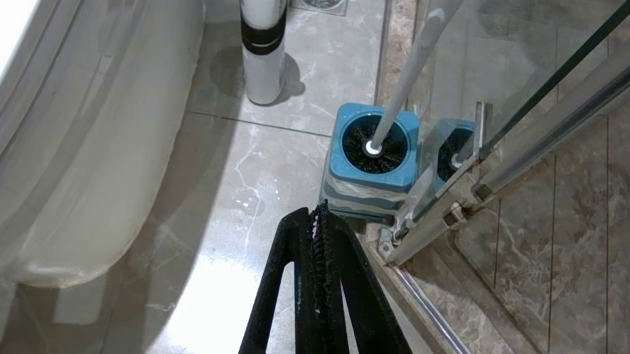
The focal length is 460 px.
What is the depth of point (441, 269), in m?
0.60
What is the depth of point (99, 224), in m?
0.57
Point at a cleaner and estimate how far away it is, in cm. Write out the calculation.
Location: (263, 23)
Edges: (242, 47), (284, 47)
Apparent size = 284 - 242 = 42 px
Physical size ≈ 5.4 cm
Distance = focal length * physical size / apparent size = 460 * 5.4 / 42 = 59.1 cm
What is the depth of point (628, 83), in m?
0.21
